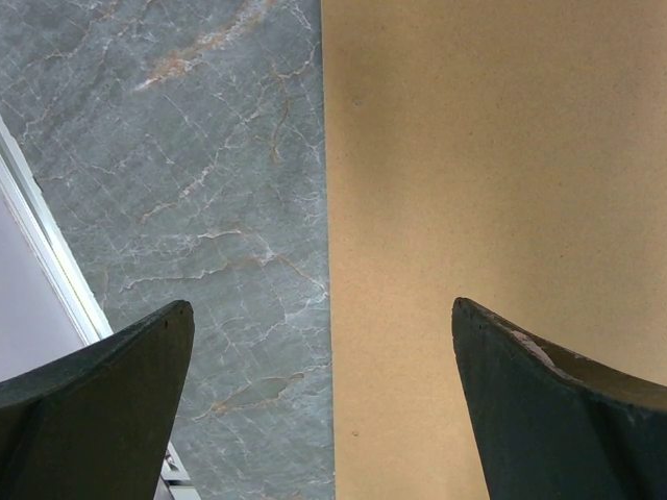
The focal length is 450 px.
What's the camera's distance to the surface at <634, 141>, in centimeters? ~17.9 centimeters
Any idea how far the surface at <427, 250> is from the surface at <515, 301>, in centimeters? ~4.9 centimeters
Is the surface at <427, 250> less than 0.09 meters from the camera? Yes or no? no
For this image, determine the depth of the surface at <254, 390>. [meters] ~0.282 meters
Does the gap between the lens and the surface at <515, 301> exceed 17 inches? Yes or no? no
